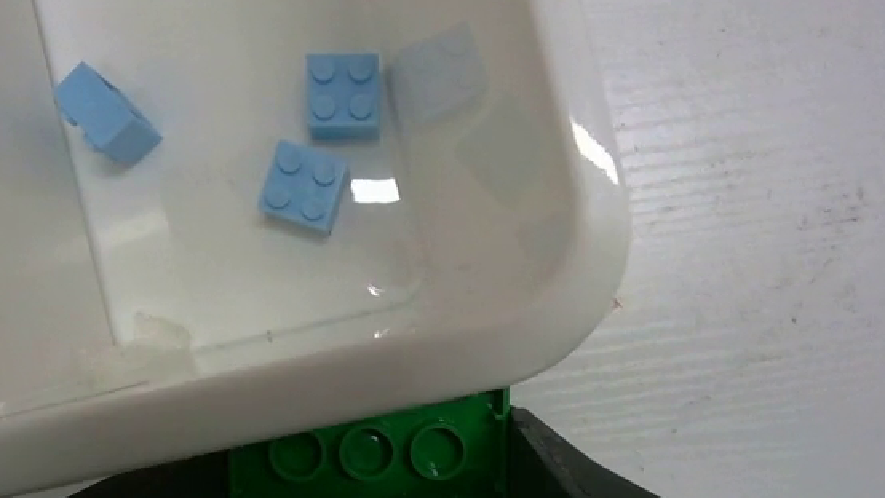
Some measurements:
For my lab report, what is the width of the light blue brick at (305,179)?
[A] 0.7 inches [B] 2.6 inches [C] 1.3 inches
A
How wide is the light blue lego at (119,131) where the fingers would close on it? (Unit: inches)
0.5 inches
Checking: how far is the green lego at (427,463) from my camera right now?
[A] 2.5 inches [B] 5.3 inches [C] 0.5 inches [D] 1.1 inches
B
